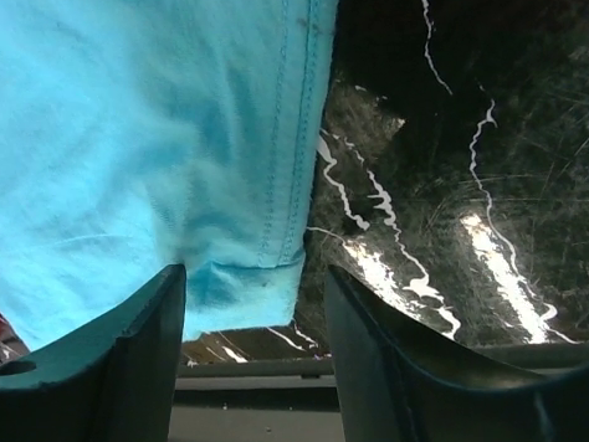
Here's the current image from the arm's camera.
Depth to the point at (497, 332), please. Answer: ~16.2 cm
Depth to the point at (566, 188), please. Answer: ~11.8 cm
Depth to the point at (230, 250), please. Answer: ~16.2 cm
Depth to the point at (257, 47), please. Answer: ~11.3 cm
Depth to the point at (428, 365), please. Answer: ~7.7 cm
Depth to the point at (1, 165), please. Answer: ~17.0 cm
